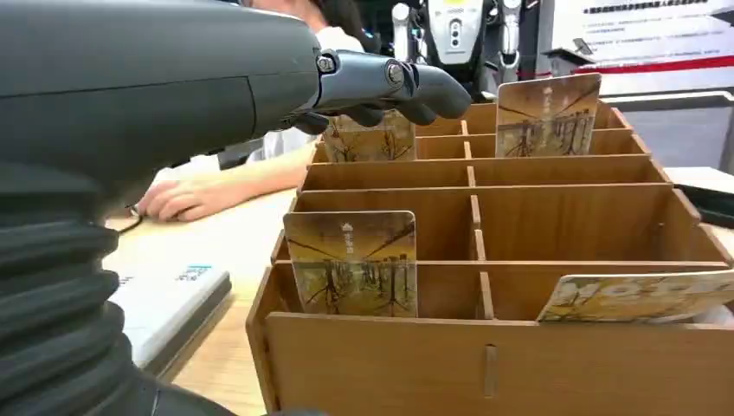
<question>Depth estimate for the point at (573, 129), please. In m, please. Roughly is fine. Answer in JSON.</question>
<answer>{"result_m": 0.21}</answer>
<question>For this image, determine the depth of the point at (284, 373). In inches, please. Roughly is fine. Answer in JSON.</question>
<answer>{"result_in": 6}</answer>
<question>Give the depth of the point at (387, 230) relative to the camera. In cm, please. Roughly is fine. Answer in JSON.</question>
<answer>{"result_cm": 15}</answer>
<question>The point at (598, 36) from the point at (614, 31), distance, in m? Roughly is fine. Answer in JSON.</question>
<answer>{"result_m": 0.20}</answer>
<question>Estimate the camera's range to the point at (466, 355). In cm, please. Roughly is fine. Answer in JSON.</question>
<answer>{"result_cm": 14}</answer>
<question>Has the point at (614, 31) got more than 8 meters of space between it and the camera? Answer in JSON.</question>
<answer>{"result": false}</answer>
